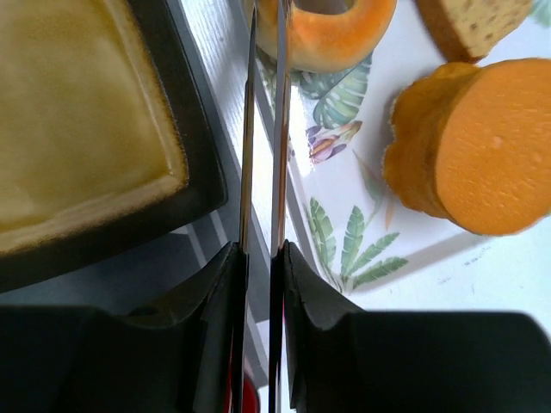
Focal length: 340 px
**Question:** What's the camera's distance to point (458, 168)?
[a] 36.1 cm
[b] 21.1 cm
**Answer:** b

**Question:** Is point (504, 124) farther from the camera than point (349, 135), or is it the other way around?
[a] point (504, 124)
[b] point (349, 135)
**Answer:** b

**Question:** Along the viewing direction, how far away is point (140, 198)?
[a] 23.4 cm
[b] 14.5 cm
**Answer:** a

**Question:** Can you estimate how far point (140, 198) is from point (504, 124)?
[a] 39.7 cm
[b] 24.2 cm
**Answer:** b

**Question:** Is the gap between the camera and point (8, 267) smaller than 10 cm?
[a] No
[b] Yes
**Answer:** a

**Question:** How much distance separates the camera from point (330, 195)?
[a] 28.3 cm
[b] 14.9 cm
**Answer:** a

**Question:** Tell me the distance from the viewpoint to point (494, 112).
[a] 14.0 cm
[b] 20.4 cm
**Answer:** b

